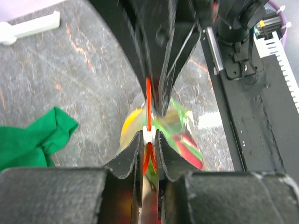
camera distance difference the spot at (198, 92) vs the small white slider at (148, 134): 25 centimetres
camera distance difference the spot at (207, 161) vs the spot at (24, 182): 32 centimetres
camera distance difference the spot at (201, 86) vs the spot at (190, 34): 25 centimetres
